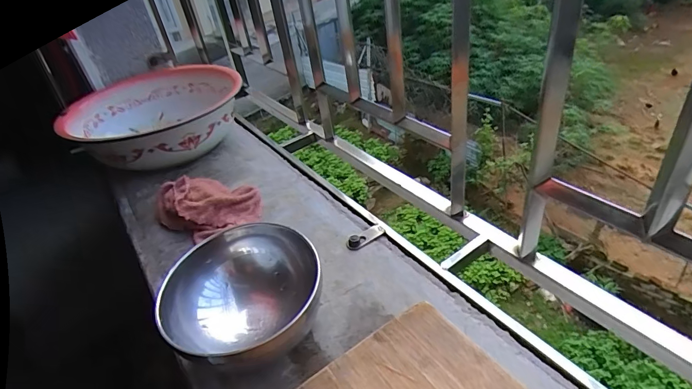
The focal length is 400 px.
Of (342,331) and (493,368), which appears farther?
(342,331)

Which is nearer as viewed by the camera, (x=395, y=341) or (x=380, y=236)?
(x=395, y=341)

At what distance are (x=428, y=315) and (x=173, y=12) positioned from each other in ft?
8.352

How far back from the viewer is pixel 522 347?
38.1cm

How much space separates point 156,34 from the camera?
2.842ft

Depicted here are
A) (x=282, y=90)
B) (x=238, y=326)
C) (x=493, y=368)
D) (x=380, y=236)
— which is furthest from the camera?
(x=282, y=90)

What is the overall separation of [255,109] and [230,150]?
23.9 centimetres

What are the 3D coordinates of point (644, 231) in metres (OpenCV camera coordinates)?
(0.243, 0.030, 0.326)

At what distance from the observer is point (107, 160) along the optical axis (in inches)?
27.40

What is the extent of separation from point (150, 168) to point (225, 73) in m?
0.259

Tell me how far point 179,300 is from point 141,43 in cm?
66.3

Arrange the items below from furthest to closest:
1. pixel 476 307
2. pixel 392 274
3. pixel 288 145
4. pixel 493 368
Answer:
pixel 288 145 > pixel 392 274 > pixel 476 307 > pixel 493 368

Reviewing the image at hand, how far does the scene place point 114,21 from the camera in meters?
0.788

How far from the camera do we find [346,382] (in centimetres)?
35.5

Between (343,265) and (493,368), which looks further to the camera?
(343,265)

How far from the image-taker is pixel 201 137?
0.715 metres

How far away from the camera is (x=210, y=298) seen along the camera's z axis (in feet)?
1.328

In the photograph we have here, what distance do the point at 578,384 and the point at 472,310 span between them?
0.111 m

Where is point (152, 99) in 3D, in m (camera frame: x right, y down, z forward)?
(-0.429, -0.211, 0.889)

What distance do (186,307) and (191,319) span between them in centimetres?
1.3

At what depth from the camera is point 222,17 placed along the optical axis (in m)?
1.093

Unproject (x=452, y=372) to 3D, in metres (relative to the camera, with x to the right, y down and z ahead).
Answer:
(0.093, 0.156, 0.350)

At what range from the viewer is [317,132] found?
2.623ft
